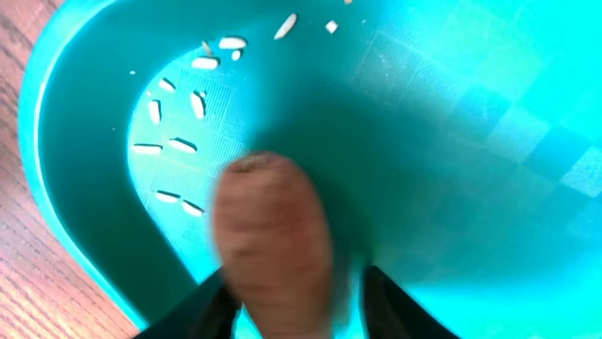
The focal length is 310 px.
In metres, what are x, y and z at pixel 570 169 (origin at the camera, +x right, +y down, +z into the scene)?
(0.069, 0.000, 0.078)

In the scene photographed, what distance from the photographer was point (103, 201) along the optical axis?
80 millimetres

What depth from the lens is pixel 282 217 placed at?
7.3cm

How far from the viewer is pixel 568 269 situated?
93 millimetres

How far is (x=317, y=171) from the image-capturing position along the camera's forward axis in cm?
8.1

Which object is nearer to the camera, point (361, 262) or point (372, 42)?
point (372, 42)

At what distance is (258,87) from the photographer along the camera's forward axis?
0.240 ft

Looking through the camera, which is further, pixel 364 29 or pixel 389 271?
pixel 389 271

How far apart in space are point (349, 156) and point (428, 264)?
1.74 inches

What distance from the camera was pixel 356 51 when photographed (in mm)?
69

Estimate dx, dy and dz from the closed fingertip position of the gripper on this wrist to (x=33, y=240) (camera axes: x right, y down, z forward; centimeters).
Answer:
(-8.6, -1.1, 0.3)

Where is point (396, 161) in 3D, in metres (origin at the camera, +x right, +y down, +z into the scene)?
(0.025, -0.002, 0.079)

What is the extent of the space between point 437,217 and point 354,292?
3.4cm

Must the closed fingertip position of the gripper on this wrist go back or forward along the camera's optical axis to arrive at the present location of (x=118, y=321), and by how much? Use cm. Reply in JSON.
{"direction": "forward", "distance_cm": 1.9}

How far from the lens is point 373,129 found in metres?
0.08

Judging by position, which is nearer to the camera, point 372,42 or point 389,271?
point 372,42

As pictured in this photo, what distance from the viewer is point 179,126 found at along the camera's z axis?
78 millimetres

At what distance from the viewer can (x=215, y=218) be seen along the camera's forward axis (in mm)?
79

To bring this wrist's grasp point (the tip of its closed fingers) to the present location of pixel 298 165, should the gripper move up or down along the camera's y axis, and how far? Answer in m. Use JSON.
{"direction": "up", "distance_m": 0.035}

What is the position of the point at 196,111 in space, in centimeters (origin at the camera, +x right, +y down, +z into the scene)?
(-2.6, -1.5, 7.6)

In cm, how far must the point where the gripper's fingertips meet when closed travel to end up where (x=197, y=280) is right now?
3.4

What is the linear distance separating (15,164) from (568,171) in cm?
15.1

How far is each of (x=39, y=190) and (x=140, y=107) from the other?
2.9 centimetres

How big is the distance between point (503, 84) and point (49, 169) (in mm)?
106

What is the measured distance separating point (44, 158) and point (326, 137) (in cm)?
6.4
